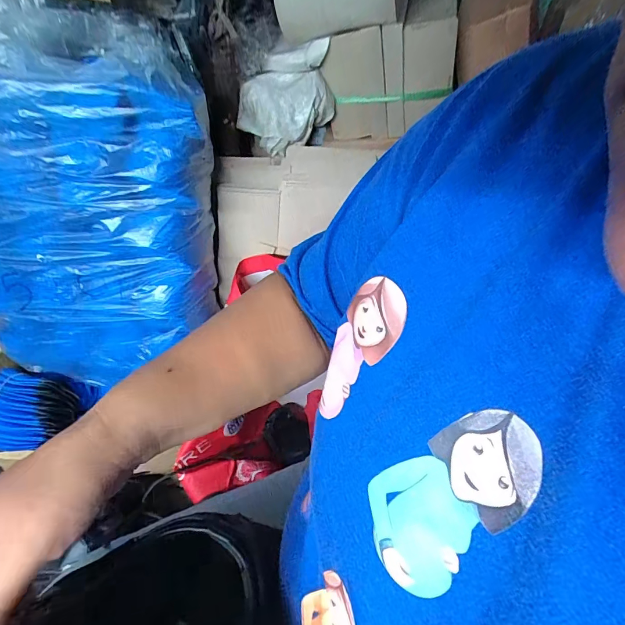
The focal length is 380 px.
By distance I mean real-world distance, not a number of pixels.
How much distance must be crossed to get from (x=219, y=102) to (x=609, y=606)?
71.0 cm

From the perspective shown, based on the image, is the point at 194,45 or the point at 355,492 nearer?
the point at 355,492

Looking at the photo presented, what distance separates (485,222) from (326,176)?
55.0cm

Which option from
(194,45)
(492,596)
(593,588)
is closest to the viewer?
(593,588)

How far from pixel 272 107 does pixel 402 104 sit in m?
0.218

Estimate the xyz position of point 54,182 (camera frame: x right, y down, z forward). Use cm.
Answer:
(-31.8, -16.0, 47.2)

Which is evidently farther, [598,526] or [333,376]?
[333,376]

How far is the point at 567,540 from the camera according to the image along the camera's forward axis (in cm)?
13.6

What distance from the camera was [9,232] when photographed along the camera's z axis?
517 millimetres

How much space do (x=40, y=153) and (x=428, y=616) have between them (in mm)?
565

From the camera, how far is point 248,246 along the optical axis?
2.205 ft

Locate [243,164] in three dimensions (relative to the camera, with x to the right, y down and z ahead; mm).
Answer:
(-117, -250, 643)

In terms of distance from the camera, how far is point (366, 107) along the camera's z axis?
65.2 centimetres

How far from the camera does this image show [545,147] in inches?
6.49

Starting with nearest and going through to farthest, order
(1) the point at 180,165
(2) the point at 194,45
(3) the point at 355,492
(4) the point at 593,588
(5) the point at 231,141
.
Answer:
(4) the point at 593,588 → (3) the point at 355,492 → (1) the point at 180,165 → (2) the point at 194,45 → (5) the point at 231,141

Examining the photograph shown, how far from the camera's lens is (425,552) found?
0.170 m

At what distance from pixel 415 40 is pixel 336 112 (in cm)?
15.8

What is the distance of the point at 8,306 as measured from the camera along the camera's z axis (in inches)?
22.94

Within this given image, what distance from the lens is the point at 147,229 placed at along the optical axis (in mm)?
520

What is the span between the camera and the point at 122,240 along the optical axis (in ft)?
1.718

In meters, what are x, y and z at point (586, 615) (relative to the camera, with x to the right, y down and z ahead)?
(0.091, 0.100, 0.126)

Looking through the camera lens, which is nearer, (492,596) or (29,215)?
(492,596)

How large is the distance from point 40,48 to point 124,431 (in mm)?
488
